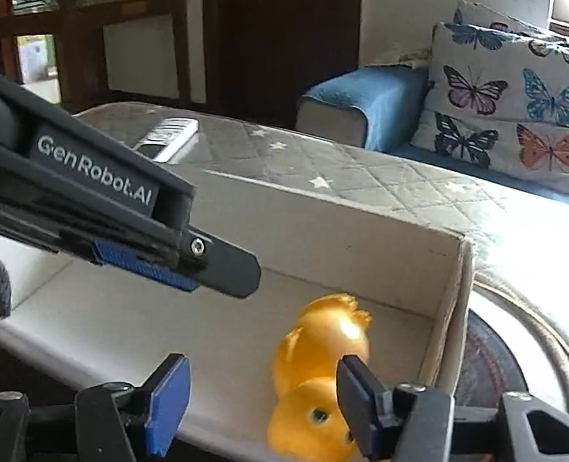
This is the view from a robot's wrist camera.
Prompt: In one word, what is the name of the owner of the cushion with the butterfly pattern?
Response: Unknown

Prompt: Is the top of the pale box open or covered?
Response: Open at the top

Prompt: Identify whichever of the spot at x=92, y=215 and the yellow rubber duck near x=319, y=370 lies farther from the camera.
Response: The yellow rubber duck near x=319, y=370.

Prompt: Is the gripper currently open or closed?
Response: The gripper is open, with its fingers apart.

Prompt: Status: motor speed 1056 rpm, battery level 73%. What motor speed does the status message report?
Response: 1056 rpm

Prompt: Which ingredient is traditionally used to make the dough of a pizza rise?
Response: Yeast

